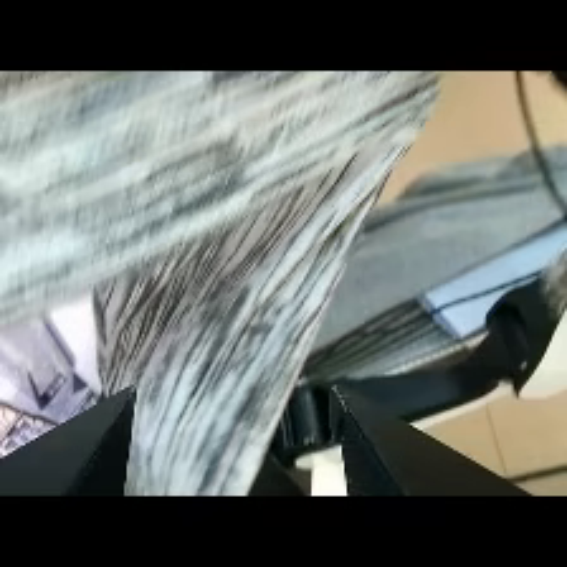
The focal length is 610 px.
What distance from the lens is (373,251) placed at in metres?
1.111

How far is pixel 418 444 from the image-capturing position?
125mm

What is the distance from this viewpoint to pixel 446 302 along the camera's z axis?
3.095 feet

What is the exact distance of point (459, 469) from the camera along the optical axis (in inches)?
4.45

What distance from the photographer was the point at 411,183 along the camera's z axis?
1351 mm

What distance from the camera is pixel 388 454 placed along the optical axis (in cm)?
12.2
